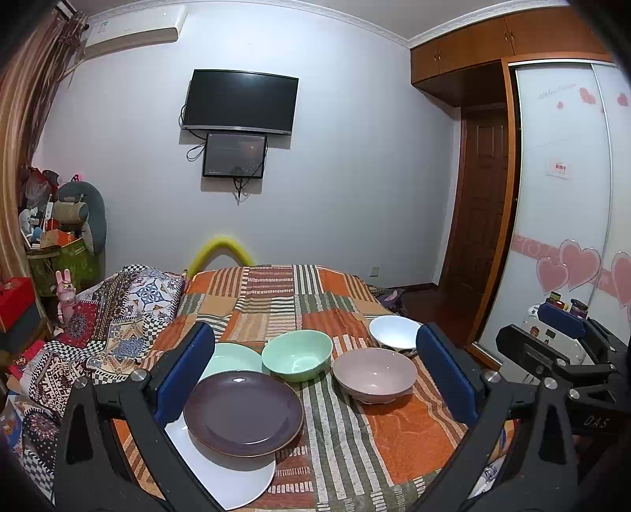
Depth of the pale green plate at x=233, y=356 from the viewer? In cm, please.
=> 47.4 centimeters
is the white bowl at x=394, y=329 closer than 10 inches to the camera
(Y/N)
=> N
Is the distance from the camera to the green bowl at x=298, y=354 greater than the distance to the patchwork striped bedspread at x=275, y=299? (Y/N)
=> N
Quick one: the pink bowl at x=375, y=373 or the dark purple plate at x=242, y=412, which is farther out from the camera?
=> The pink bowl
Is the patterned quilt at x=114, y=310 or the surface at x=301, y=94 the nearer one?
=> The patterned quilt at x=114, y=310
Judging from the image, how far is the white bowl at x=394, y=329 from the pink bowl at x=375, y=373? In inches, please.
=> 6.9 inches
